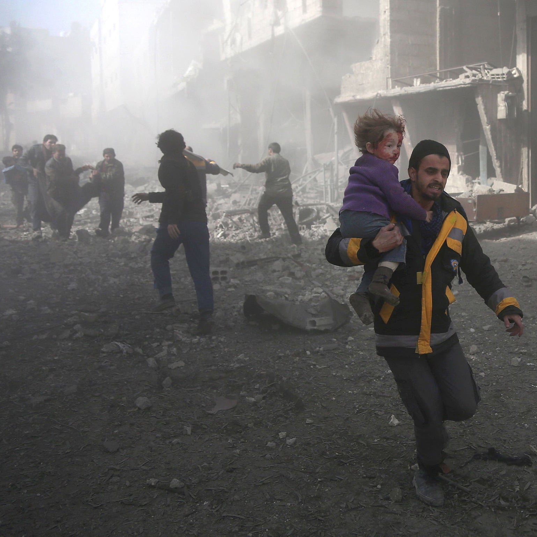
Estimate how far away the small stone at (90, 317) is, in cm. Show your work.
Edges: (78, 316), (99, 317)
Real span ≈ 20.5 cm
Apparent span = sqrt((99 - 78)^2 + (317 - 316)^2) = 21 px
Focal length ≈ 560 px
Depth = focal length * real span / apparent span = 560 * 20.5 / 21 = 546.7 cm
